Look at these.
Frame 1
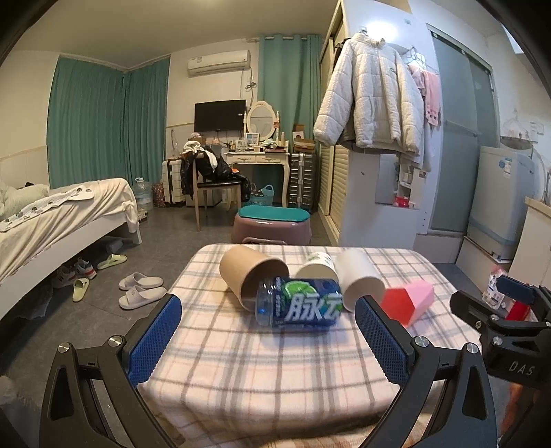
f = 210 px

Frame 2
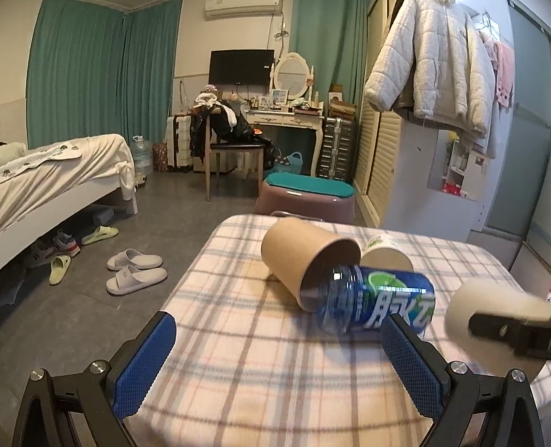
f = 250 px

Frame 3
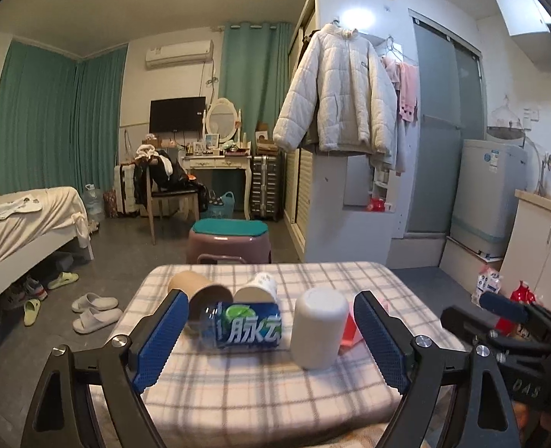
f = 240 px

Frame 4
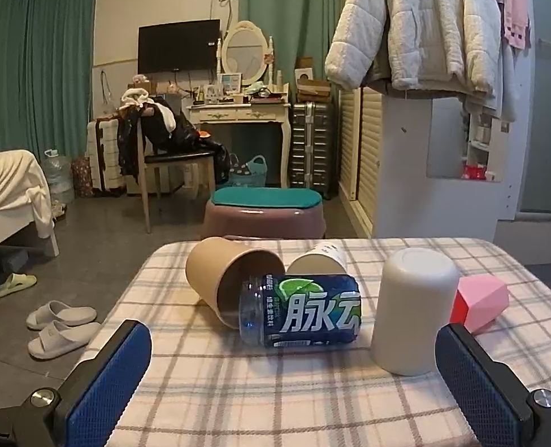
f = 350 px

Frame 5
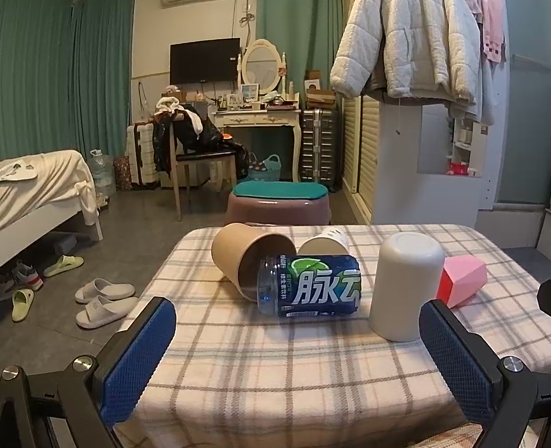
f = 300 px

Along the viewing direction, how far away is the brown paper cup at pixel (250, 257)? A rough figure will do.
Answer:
I'd estimate 0.3 m.
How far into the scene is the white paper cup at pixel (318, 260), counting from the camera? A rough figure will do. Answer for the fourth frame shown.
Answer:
Approximately 0.4 m.
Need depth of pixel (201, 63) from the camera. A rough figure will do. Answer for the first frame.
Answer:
Estimated at 2.1 m.
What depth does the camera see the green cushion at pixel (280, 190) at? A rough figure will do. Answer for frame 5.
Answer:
It's about 1.0 m away.
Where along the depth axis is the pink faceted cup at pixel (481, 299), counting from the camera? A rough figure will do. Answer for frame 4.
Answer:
0.3 m from the camera.
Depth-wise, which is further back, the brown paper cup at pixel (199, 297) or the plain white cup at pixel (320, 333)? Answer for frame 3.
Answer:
That would be the brown paper cup.
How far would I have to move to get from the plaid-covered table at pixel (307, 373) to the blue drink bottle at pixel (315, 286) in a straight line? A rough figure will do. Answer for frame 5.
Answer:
Close to 0.1 m.
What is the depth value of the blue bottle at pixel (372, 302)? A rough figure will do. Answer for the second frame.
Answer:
It's roughly 0.2 m from the lens.
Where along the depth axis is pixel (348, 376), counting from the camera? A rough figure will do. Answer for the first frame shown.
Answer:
It's roughly 0.2 m from the lens.
